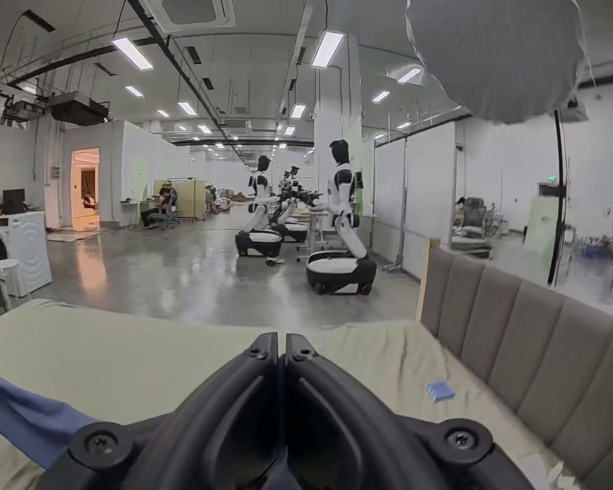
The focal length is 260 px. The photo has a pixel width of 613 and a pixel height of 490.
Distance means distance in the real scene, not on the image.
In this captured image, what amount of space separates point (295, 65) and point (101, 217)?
6810 mm

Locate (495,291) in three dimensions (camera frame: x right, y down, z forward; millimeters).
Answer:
(561, 142, 628)

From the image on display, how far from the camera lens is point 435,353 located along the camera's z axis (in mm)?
805

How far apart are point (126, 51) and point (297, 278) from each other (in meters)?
4.49

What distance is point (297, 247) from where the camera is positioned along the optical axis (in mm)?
4706

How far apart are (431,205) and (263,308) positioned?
2.08m

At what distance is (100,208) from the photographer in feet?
18.47

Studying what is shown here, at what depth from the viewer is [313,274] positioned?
258.0 centimetres

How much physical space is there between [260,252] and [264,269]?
0.51 metres

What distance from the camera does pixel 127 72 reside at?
5.35 m

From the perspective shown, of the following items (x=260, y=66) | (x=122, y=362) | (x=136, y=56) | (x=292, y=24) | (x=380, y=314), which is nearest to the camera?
(x=122, y=362)

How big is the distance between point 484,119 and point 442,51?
0.34 metres

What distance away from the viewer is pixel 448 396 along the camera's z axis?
58.8 cm

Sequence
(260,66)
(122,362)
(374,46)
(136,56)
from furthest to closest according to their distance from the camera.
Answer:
(260,66) > (374,46) > (136,56) > (122,362)

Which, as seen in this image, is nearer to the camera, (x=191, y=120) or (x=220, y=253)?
(x=220, y=253)

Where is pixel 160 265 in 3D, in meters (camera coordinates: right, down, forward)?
(-2.115, 0.317, 3.322)

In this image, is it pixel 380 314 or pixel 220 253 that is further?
pixel 220 253

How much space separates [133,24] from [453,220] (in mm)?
6809

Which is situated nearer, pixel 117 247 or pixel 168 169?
pixel 117 247

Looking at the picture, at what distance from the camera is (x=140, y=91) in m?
6.21

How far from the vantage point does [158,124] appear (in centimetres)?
680.0

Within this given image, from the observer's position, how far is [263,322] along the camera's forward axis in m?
2.02

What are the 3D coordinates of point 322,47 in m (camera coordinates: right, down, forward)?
(0.347, -3.195, 3.351)
